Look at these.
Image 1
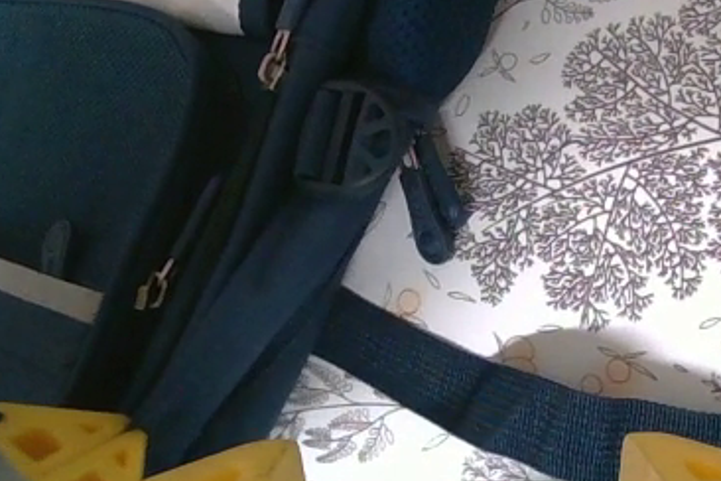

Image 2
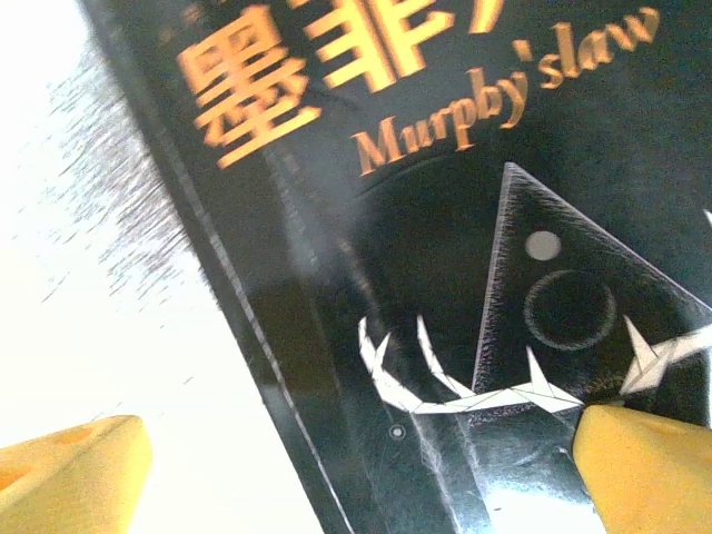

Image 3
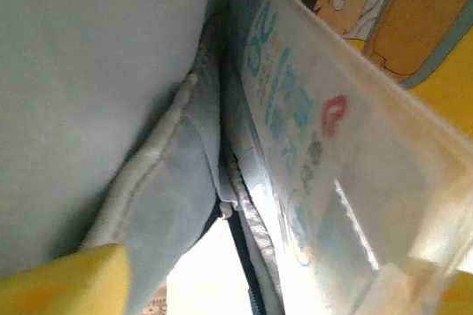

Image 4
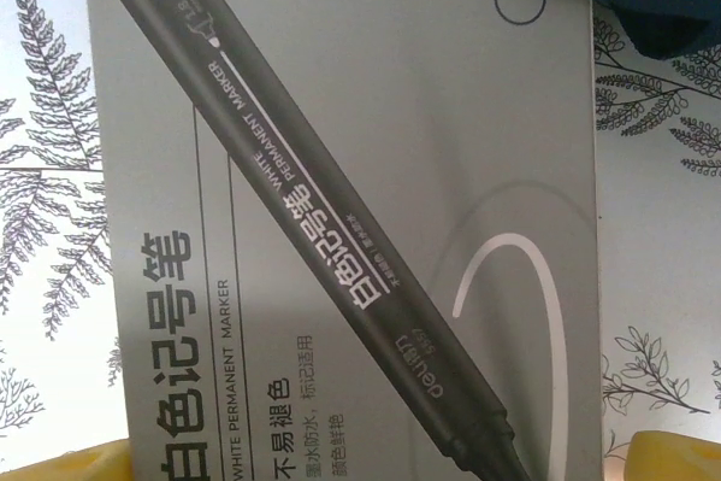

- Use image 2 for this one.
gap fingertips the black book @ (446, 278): 0.039 m.
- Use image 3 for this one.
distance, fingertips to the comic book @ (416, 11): 0.102 m.
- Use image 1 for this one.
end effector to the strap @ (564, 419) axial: 0.092 m.
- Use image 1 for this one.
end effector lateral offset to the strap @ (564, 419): Right by 0.030 m.
